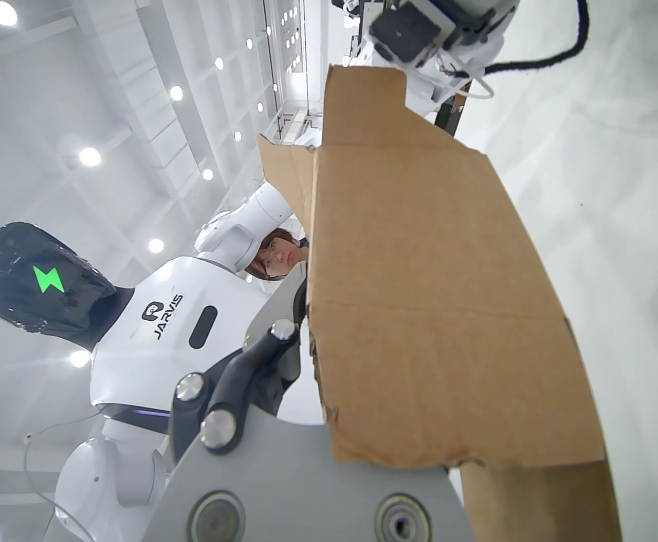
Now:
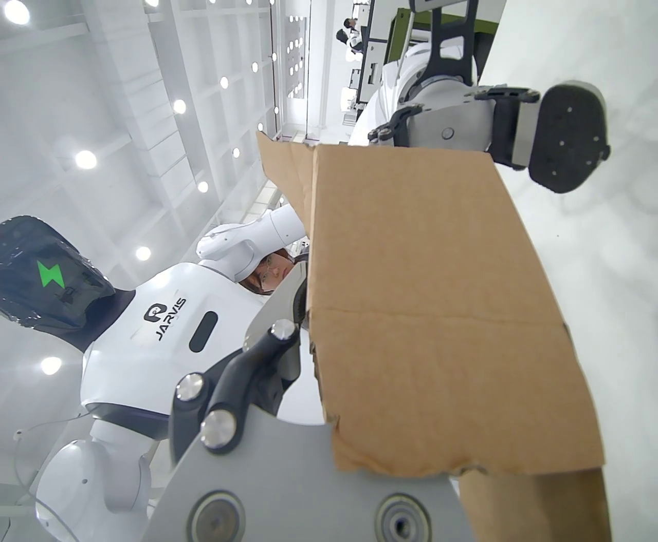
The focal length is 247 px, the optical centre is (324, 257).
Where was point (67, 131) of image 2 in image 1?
[67, 129]
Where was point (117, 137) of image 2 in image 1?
[118, 131]
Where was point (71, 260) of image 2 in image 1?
[69, 263]
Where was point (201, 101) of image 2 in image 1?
[197, 85]
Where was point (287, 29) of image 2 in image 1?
[279, 0]
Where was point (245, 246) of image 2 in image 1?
[239, 233]
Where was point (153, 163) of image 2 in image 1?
[156, 154]
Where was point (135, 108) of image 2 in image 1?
[132, 99]
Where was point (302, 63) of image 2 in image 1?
[298, 35]
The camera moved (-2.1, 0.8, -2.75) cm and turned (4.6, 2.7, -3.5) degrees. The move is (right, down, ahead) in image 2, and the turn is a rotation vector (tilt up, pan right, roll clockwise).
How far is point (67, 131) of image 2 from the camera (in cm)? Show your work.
Match in image 1: (67, 129)
Lens distortion: too large to triangulate
Estimated depth ≈ 296.5 cm
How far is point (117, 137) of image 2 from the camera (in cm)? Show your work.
Match in image 1: (118, 131)
Lens distortion: too large to triangulate
Estimated depth ≈ 357.6 cm
